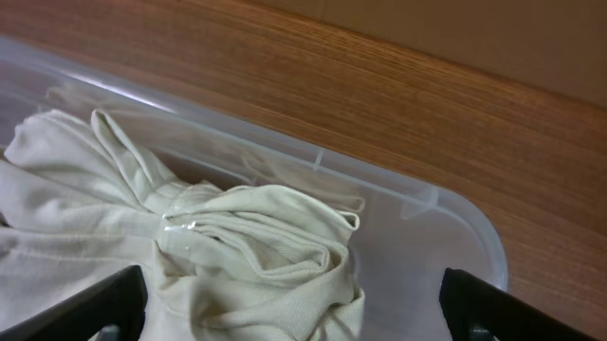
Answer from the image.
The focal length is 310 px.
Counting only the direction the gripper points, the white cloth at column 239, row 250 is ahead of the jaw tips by 7.4 centimetres.
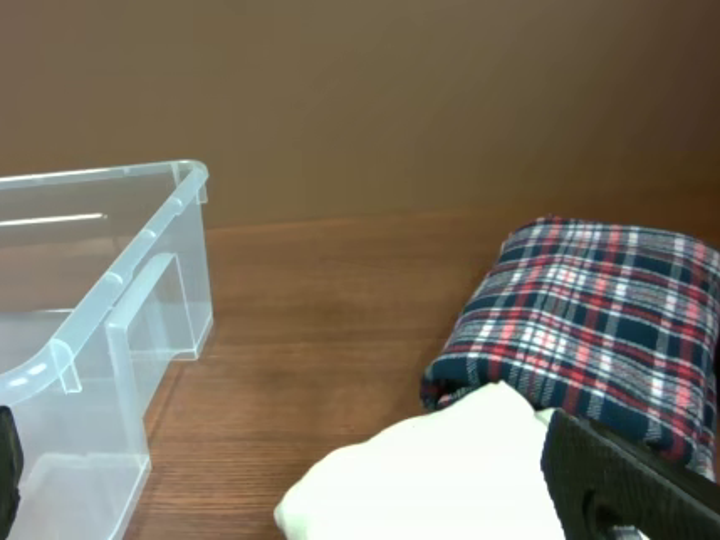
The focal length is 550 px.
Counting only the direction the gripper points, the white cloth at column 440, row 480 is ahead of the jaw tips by 9.0 centimetres.
